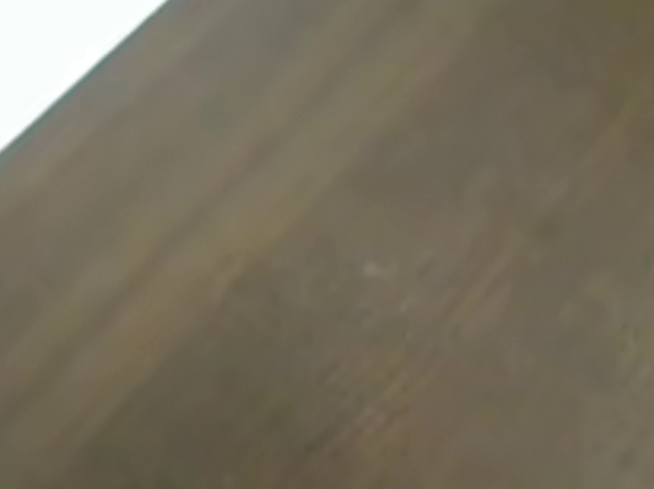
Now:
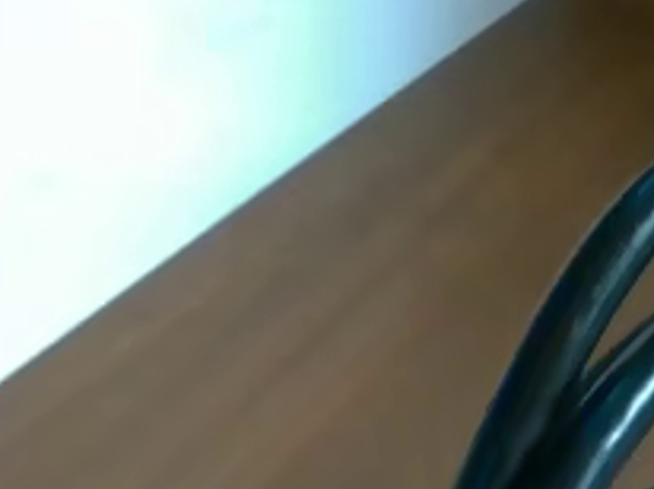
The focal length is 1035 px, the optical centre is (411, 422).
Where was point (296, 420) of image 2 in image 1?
[380, 97]
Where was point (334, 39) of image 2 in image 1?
out of view
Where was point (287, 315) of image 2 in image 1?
out of view
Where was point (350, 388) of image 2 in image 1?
[438, 58]
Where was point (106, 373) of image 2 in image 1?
[184, 60]
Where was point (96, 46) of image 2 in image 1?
out of view
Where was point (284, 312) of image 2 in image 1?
out of view
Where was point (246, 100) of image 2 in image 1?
out of view
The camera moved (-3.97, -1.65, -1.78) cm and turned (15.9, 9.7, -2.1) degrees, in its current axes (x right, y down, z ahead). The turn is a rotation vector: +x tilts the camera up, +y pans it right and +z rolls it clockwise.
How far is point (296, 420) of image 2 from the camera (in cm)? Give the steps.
Match in image 1: (380, 97)
Lens distortion: small
With the camera's turn undone = (380, 97) rotated by (-15.9, -9.7, 2.1) degrees = (213, 388)
Disparity in x = 213 − 296 = -83 px
Pixels from centre = 213 − 411 = -198 px
Depth = (focal length × move right − pixels from centre × move ahead) / disparity = (1035 × (-3.97) − (-198) × (-1.78)) / (-83) = (-4108.95 − 352.44) / (-83) = -4461.39 / (-83) = 53.8 cm
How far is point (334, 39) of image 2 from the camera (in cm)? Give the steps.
Match in image 1: out of view, so can't triangulate
Estimated depth ≈ 66.4 cm
